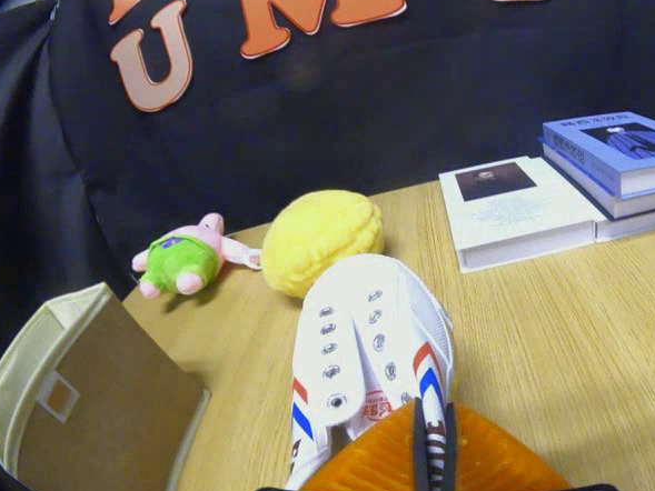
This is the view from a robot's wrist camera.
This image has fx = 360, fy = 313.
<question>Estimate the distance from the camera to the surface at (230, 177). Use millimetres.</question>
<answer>approximately 877 mm</answer>
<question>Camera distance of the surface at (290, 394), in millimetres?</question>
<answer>approximately 324 mm</answer>
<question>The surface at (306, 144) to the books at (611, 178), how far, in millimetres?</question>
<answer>approximately 623 mm</answer>
